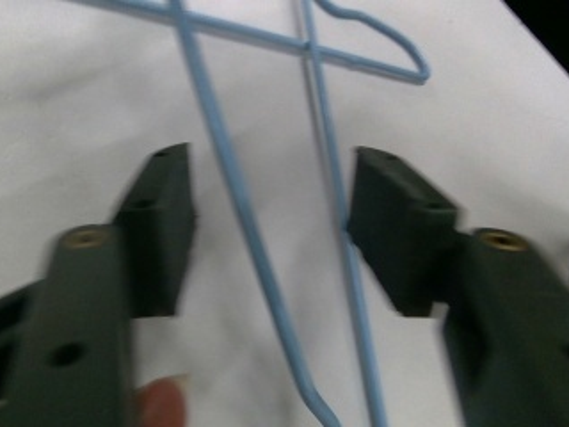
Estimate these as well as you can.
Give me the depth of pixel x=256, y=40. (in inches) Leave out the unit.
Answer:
6.9
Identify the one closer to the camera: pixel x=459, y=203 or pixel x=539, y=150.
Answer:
pixel x=459, y=203
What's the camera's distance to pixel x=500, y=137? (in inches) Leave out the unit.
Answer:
10.2
